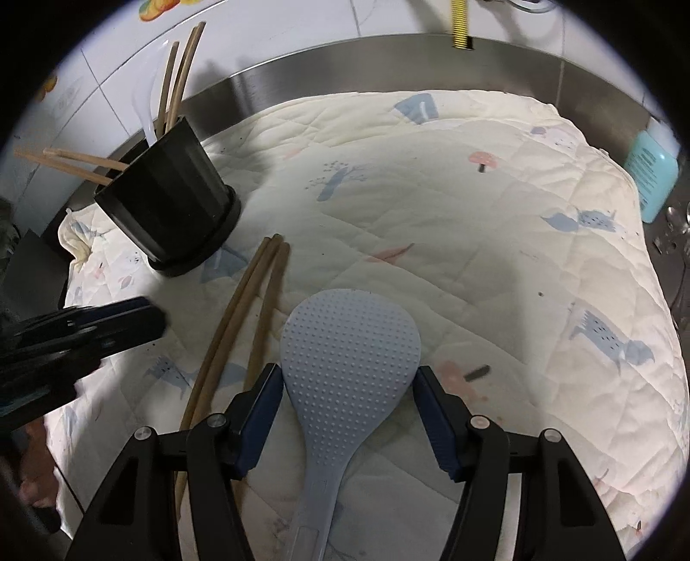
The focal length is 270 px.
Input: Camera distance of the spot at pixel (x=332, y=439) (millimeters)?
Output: 107mm
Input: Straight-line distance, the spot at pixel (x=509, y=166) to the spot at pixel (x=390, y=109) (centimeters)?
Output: 13.8cm
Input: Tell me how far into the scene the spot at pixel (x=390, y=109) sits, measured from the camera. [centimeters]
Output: 23.1cm
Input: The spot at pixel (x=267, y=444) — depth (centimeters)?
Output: 12.3cm
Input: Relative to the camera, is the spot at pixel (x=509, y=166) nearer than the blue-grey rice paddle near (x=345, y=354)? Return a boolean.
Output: false
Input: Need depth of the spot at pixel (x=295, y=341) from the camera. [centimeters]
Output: 12.3cm
